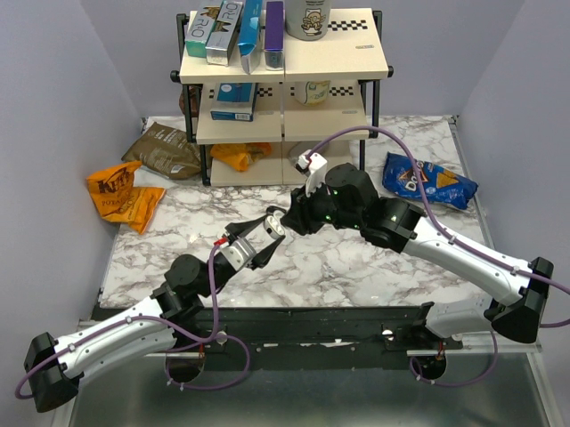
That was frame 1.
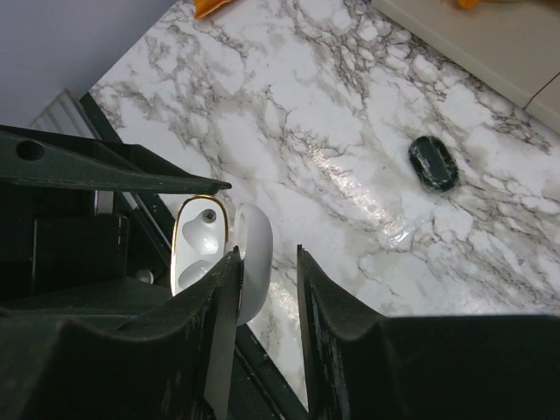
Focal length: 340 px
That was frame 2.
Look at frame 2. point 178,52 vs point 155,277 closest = Point 155,277.
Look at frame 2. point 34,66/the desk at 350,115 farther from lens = Point 34,66.
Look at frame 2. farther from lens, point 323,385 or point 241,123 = Point 241,123.
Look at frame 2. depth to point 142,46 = 0.563 m.
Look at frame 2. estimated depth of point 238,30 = 0.510 m.
